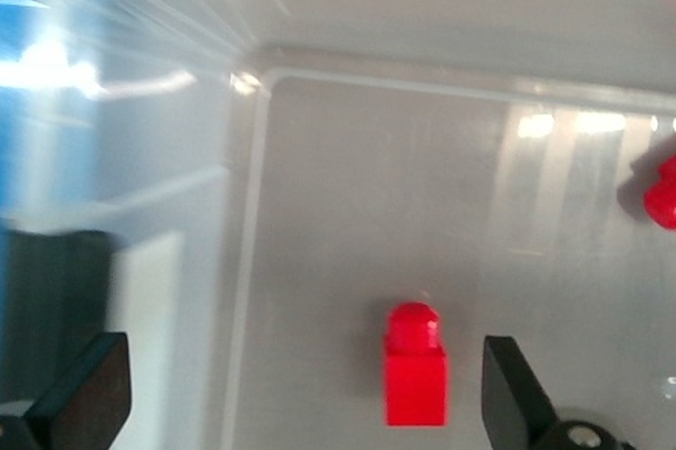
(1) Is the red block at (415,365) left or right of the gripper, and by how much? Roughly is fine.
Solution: Measured left/right from the fingertips, the red block at (415,365) sits 2 inches to the right.
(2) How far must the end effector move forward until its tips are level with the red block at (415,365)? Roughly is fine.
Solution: For the fingertips to be even with the red block at (415,365), the arm must advance 5 inches.
